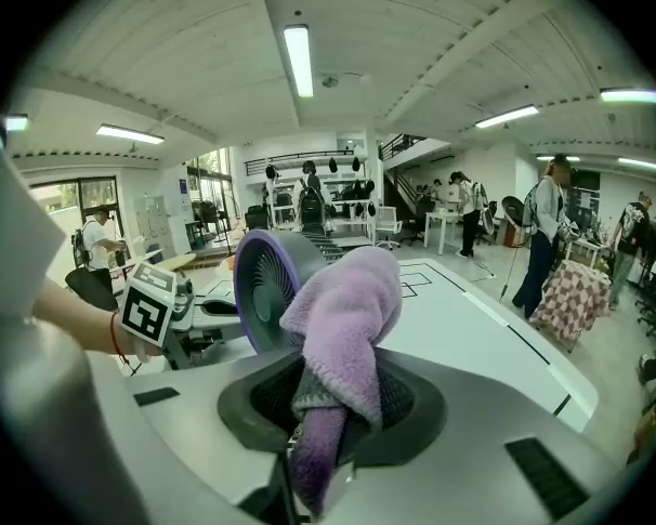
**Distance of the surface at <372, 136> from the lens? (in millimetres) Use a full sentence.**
Measured from the camera, the surface at <372, 136> is 3019 millimetres away.

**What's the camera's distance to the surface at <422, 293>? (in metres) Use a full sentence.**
From the lens, the surface at <422, 293> is about 0.363 metres away.

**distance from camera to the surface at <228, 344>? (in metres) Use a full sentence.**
Relative to the camera, the surface at <228, 344> sits at a depth of 0.280 metres.

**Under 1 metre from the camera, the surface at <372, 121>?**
No.

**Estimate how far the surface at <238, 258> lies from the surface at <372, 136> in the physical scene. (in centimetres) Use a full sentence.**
The segment joining the surface at <372, 136> and the surface at <238, 258> has a length of 411.8 centimetres.

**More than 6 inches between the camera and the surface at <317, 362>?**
No.

